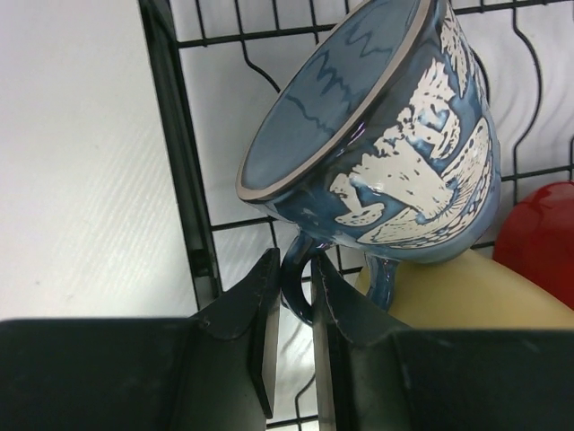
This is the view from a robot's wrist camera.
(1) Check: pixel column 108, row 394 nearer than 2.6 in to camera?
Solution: yep
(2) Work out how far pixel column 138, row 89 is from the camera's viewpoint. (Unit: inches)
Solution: Approximately 7.4 in.
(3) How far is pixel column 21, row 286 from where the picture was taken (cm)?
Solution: About 19.9 cm.
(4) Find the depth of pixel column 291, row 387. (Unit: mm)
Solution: Close to 229 mm.
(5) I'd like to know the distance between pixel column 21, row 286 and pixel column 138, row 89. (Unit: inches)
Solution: About 5.2 in, straight-line.
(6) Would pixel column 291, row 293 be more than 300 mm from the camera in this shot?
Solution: nope
